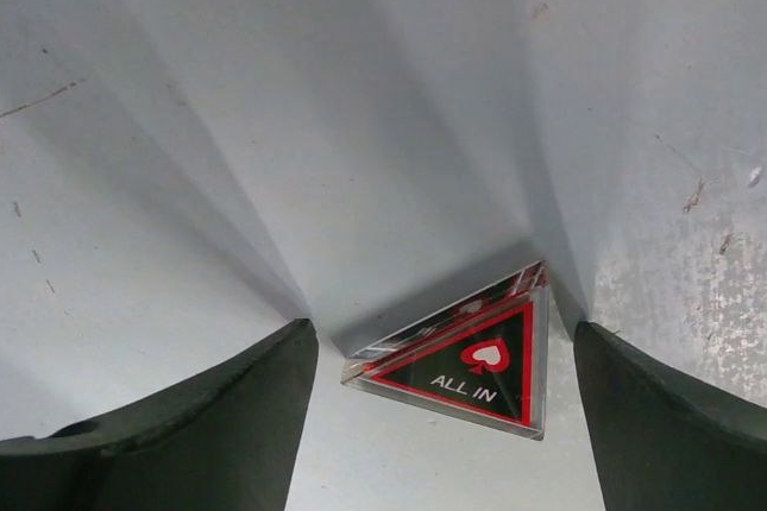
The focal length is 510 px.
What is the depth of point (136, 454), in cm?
6.4
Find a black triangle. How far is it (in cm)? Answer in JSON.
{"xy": [432, 373], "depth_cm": 15.4}
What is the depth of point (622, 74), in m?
0.10
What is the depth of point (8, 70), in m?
0.11
